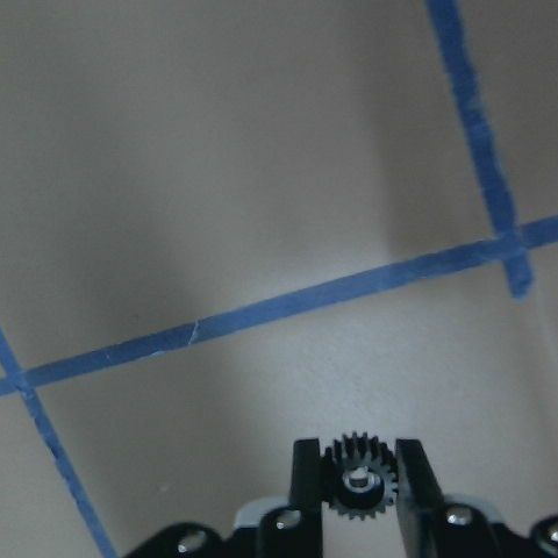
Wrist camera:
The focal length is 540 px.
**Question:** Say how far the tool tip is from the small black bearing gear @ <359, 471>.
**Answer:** Distance is 20 mm.

